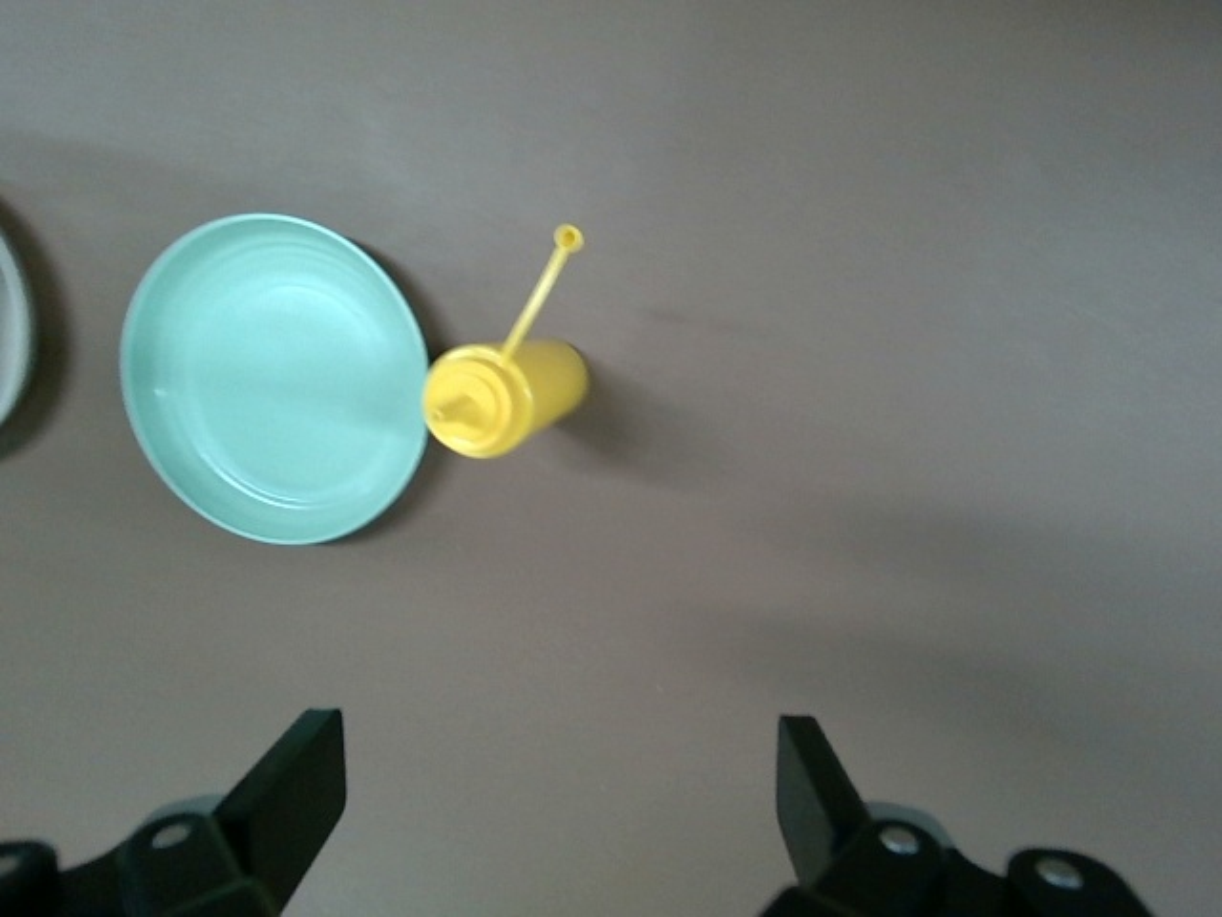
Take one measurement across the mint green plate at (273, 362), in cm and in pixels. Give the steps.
Physical span ~ 19.7 cm
Edges: (273, 216), (273, 541)
Span in the image = 541 - 216 = 325 px
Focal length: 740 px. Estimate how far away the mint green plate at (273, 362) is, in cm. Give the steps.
Depth = focal length * physical span / span in the image = 740 * 19.7 / 325 = 44.9 cm
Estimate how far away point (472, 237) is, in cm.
43.6
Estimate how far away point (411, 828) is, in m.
0.519
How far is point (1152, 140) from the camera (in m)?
0.381
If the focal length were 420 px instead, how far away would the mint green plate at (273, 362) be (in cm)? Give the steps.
Depth = focal length * physical span / span in the image = 420 * 19.7 / 325 = 25.5 cm
